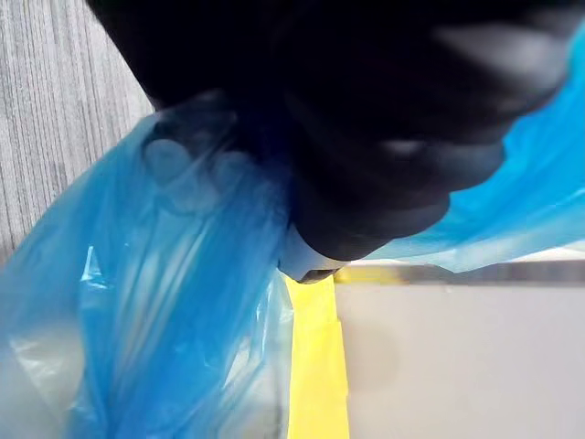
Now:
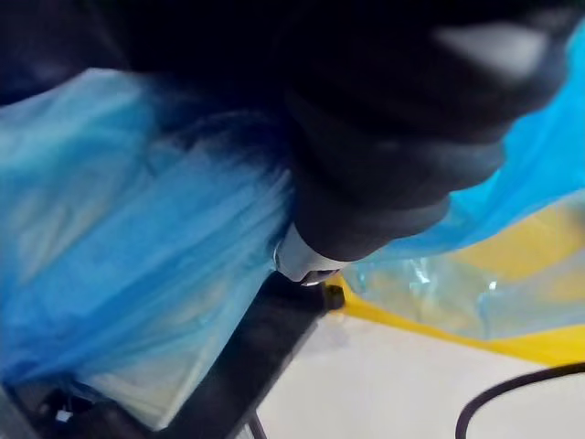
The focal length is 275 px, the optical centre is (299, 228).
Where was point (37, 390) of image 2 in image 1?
out of view
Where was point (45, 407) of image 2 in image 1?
out of view
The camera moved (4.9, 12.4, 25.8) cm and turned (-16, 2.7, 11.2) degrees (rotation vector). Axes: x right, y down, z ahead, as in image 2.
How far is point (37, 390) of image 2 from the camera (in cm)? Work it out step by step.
Same point in image 1: out of view, so can't triangulate
Depth ≈ 15.8 cm
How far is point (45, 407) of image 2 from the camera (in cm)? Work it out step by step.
Same point in image 1: out of view, so can't triangulate
Depth ≈ 16.1 cm
